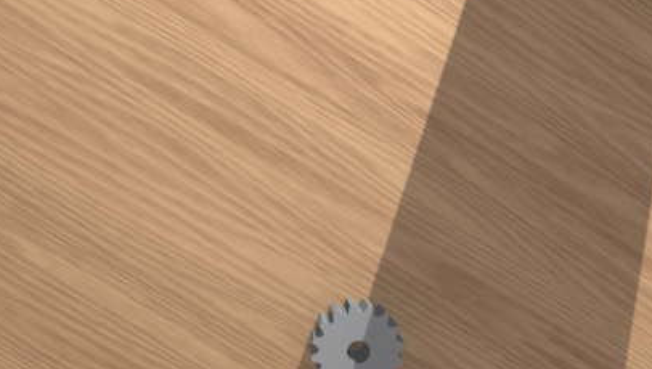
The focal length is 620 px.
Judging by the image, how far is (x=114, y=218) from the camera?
0.242 metres

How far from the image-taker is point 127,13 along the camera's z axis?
0.801 ft

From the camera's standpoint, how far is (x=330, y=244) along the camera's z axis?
0.804 feet

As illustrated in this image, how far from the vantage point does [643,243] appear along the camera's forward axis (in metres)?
0.251

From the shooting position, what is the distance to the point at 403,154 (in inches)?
9.74

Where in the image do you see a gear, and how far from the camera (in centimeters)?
[363,360], 22.7 centimeters

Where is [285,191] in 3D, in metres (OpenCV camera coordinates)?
(-0.016, 0.004, 0.245)

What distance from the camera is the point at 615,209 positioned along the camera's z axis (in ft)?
0.823

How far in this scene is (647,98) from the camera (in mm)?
253

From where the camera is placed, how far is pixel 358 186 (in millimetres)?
246
